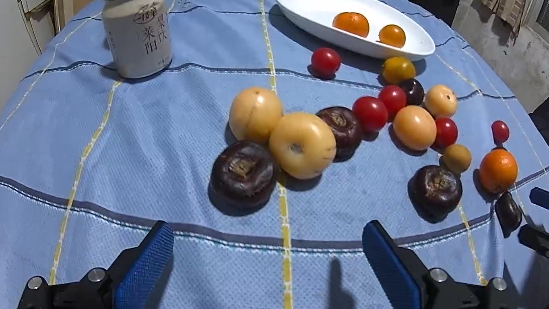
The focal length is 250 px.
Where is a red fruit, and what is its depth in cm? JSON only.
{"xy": [370, 110], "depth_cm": 18.2}
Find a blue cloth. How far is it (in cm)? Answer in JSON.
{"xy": [88, 155], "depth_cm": 15.8}
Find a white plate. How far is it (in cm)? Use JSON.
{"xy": [312, 6], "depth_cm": 35.3}
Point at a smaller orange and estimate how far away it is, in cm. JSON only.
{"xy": [347, 21], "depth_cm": 25.3}
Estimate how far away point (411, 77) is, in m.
0.226
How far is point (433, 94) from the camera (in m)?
0.213
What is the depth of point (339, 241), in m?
0.143
